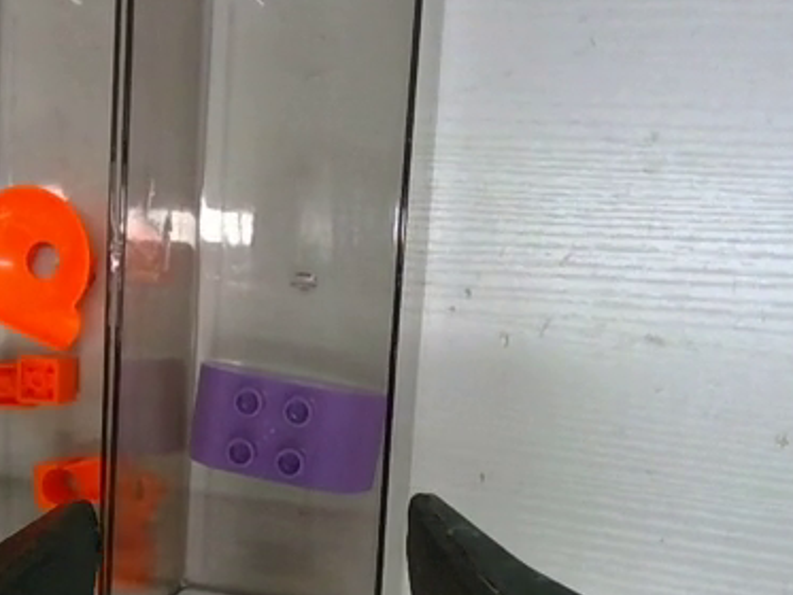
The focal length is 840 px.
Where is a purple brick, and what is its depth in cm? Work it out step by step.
Location: (311, 434)
Edges: (194, 412), (380, 447)
Size in pixels = sqrt((380 - 194)**2 + (447 - 412)**2) = 189 px
Actual size ~ 6.0 cm
Distance = focal length * actual size / size in pixels = 840 * 6.0 / 189 = 26.7 cm
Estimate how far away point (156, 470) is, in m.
0.26
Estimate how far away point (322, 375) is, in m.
0.28
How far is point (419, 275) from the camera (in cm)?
26.3
